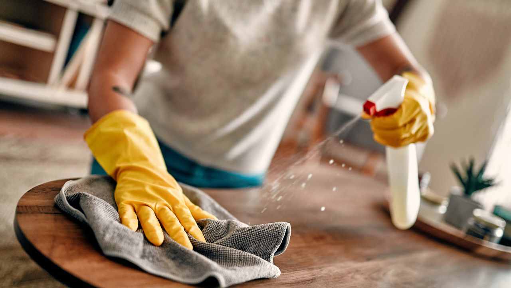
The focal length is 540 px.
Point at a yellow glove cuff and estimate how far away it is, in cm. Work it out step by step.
Position in the image: (123, 143)
Edge pixels: (87, 131), (162, 156)
Size in pixels = sqrt((162 - 87)**2 + (156 - 131)**2) = 79 px
True size ~ 12.6 cm
Distance = focal length * true size / size in pixels = 540 * 12.6 / 79 = 86.1 cm
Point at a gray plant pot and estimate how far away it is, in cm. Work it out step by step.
Position in the image: (460, 209)
Edge pixels: (456, 227), (461, 189)
Size in pixels = sqrt((461 - 456)**2 + (227 - 189)**2) = 38 px
True size ~ 9.1 cm
Distance = focal length * true size / size in pixels = 540 * 9.1 / 38 = 129.3 cm
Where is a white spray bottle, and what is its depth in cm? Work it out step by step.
Position in the image: (397, 157)
Edge pixels: (387, 82), (408, 226)
Size in pixels = sqrt((408 - 387)**2 + (226 - 82)**2) = 146 px
True size ~ 25.9 cm
Distance = focal length * true size / size in pixels = 540 * 25.9 / 146 = 95.8 cm
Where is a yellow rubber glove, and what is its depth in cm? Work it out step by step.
Position in the image: (142, 179)
Edge pixels: (102, 117), (189, 248)
Size in pixels = sqrt((189 - 102)**2 + (248 - 117)**2) = 157 px
True size ~ 23.7 cm
Distance = focal length * true size / size in pixels = 540 * 23.7 / 157 = 81.5 cm
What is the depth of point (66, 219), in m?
0.69
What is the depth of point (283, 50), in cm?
114.5
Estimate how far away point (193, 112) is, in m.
1.15
